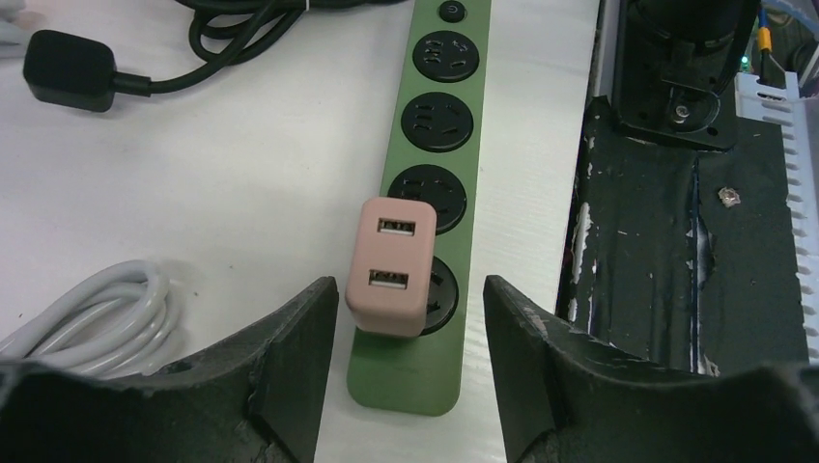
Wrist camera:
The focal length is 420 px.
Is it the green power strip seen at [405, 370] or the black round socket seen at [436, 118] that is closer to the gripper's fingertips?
The green power strip.
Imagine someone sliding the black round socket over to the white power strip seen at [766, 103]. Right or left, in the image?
Right.
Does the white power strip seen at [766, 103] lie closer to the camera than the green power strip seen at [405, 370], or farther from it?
Farther.
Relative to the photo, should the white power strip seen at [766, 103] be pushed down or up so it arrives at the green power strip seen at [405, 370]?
Down.
